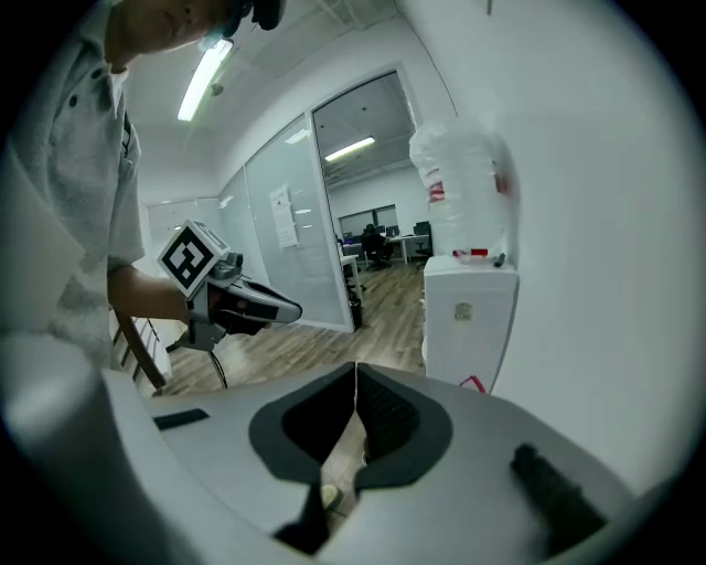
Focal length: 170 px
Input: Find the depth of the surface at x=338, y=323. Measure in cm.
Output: 189.7 cm
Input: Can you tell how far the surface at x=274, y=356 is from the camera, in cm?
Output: 156.9 cm
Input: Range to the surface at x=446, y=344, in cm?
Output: 53.3 cm
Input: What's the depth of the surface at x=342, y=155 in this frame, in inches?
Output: 126.9 in
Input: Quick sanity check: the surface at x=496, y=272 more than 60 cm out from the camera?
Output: no
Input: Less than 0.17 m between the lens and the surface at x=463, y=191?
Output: no
